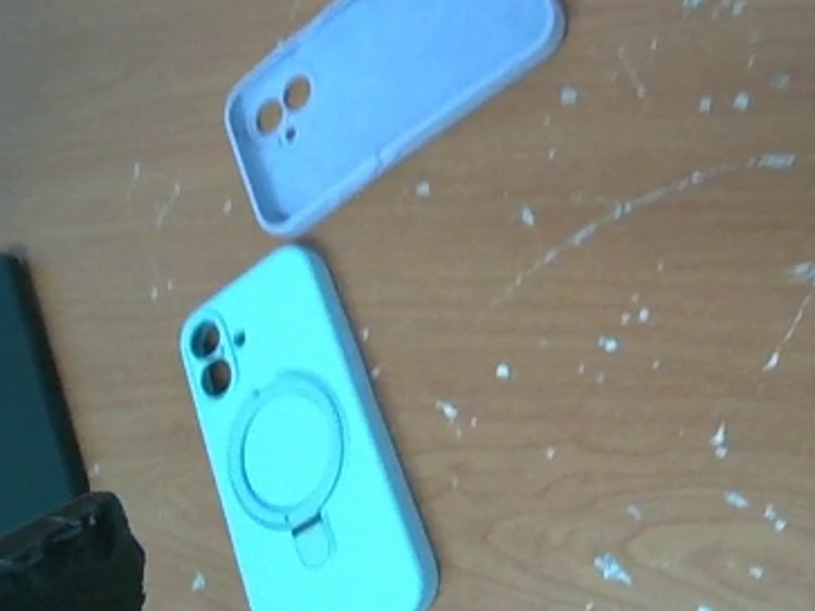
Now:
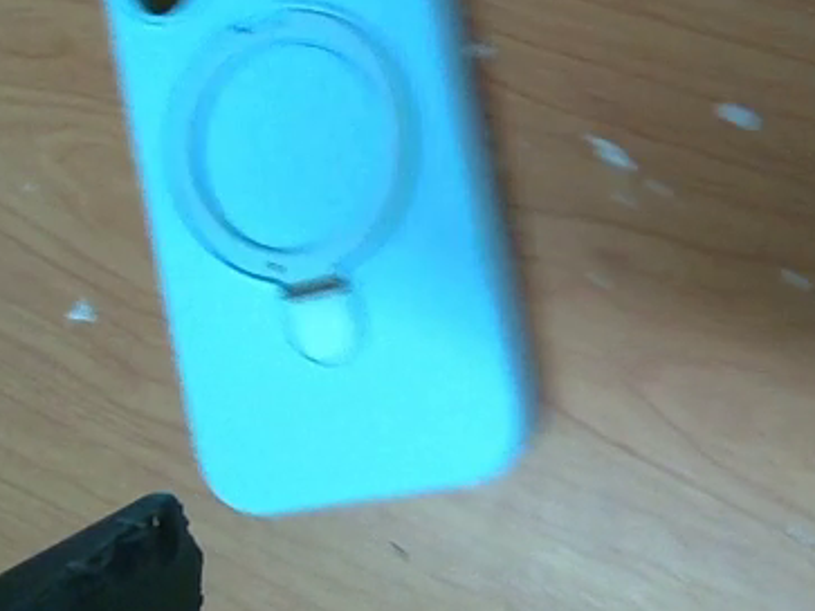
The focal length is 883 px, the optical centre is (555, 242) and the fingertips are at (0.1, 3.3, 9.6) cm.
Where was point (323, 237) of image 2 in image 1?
[307, 496]
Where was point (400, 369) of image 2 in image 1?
[355, 561]
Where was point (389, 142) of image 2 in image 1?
[333, 435]
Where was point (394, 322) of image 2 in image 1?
[346, 534]
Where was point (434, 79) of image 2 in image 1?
[350, 396]
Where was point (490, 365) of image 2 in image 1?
[400, 545]
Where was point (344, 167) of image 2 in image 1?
[312, 454]
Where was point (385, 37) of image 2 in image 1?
[323, 380]
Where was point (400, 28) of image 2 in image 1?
[330, 373]
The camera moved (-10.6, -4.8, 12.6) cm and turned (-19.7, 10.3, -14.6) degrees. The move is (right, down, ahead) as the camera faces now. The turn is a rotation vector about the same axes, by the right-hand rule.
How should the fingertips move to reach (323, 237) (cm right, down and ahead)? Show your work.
Match in image 1: (307, 496)
Lens distortion: small
With the camera's turn undone = (307, 496) rotated by (19.7, -10.3, 14.6) degrees = (113, 101)
Shift in x = 113 - 323 = -210 px
Pixels from centre = 113 - 555 = -442 px
Depth = (focal length × move right - pixels from centre × move ahead) / shift = (883 × (-10.6) - (-442) × 12.6) / (-210) = (-9359.8 - (-5569.2)) / (-210) = -3790.6 / (-210) = 18.1 cm
Right of the camera = (x - centre x) × depth / focal length = (323 - 555) × 18.1 / 883 = -4.8 cm
Down from the camera = (y - centre y) × depth / focal length = (237 - 242) × 18.1 / 883 = -0.1 cm
Offset = (right, down, depth) - fingertips = (-4.8, -0.1, 18.1) - (0.1, 3.3, 9.6) = (-4.9, -3.4, 8.5) cm
Between the fingers? no
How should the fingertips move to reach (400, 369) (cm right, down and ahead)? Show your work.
Match in image 1: (355, 561)
Lens distortion: small
With the camera's turn undone = (355, 561) rotated by (19.7, -10.3, 14.6) degrees = (157, 176)
Shift in x = 157 - 400 = -243 px
Pixels from centre = 157 - 555 = -398 px
Depth = (focal length × move right - pixels from centre × move ahead) / shift = (883 × (-10.6) - (-398) × 12.6) / (-243) = (-9359.8 - (-5014.8)) / (-243) = -4345 / (-243) = 17.9 cm
Right of the camera = (x - centre x) × depth / focal length = (400 - 555) × 17.9 / 883 = -3.1 cm
Down from the camera = (y - centre y) × depth / focal length = (369 - 242) × 17.9 / 883 = 2.6 cm
Offset = (right, down, depth) - fingertips = (-3.1, 2.6, 17.9) - (0.1, 3.3, 9.6) = (-3.2, -0.7, 8.3) cm
Between the fingers? no
